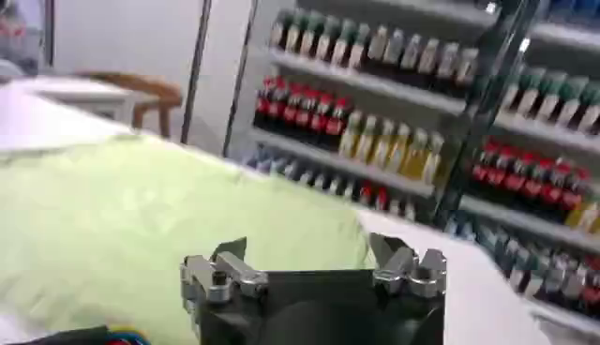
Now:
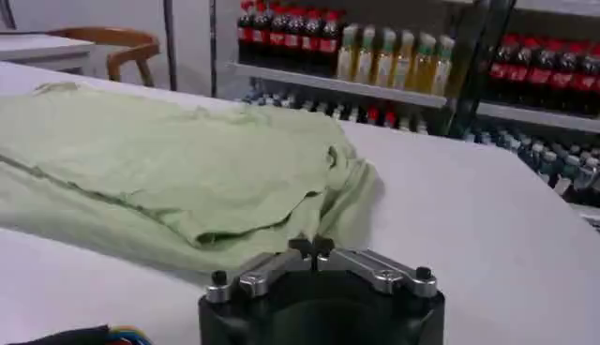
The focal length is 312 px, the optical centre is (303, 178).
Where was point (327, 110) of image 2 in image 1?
[325, 181]
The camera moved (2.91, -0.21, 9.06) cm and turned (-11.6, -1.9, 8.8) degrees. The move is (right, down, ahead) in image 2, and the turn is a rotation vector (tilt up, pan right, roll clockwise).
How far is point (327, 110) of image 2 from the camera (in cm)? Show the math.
Same point in image 1: (325, 181)
Lens distortion: small
Without the rotation = (325, 181) rotated by (11.6, 1.9, -8.8) degrees = (331, 113)
Shift in x = 331 - 327 = 4 px, too small to triangulate
Estimated depth ≈ 139.8 cm
